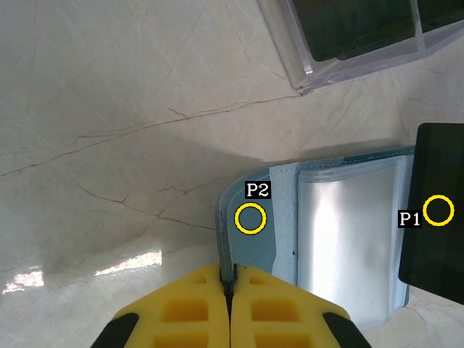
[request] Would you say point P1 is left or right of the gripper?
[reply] Right
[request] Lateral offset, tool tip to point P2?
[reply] 9 mm to the right
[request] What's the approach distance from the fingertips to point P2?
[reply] About 33 mm
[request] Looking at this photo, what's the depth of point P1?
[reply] About 135 mm
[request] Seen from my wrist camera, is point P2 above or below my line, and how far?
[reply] 2 mm up
